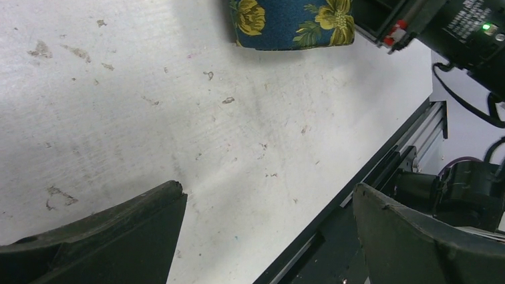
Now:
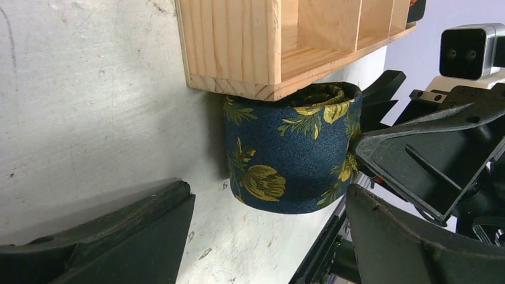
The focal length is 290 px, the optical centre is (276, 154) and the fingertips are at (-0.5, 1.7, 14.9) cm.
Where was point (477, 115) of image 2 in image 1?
out of view
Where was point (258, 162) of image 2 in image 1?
out of view
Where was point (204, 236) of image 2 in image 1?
[224, 82]
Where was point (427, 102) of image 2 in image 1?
out of view
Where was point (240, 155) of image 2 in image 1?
out of view
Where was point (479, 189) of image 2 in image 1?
out of view
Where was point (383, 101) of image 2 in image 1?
out of view
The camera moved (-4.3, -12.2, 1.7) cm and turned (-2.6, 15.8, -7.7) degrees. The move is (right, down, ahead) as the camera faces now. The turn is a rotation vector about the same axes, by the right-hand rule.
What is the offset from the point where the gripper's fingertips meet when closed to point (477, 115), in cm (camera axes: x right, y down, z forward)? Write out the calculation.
Match in image 1: out of view, so can't triangulate
Depth ≈ 18.0 cm
Right of the camera = (x - centre x) * depth / focal length = (477 - 276) * 18.0 / 290 = 12.5 cm
Down from the camera = (y - centre y) * depth / focal length = (115 - 154) * 18.0 / 290 = -2.4 cm
Offset = (right, down, depth) - fingertips = (12.5, -2.4, 18.0) - (-0.5, 1.7, 14.9) = (13.0, -4.1, 3.1) cm
Between the fingers? no
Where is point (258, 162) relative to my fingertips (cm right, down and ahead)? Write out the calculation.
Match in image 1: out of view, so can't triangulate
Depth ≈ 14.5 cm
Right of the camera = (x - centre x) * depth / focal length = (258 - 276) * 14.5 / 290 = -0.9 cm
Down from the camera = (y - centre y) * depth / focal length = (162 - 154) * 14.5 / 290 = 0.4 cm
Offset = (right, down, depth) - fingertips = (-0.9, 0.4, 14.5) - (-0.5, 1.7, 14.9) = (-0.4, -1.3, -0.4) cm
Between the fingers? maybe
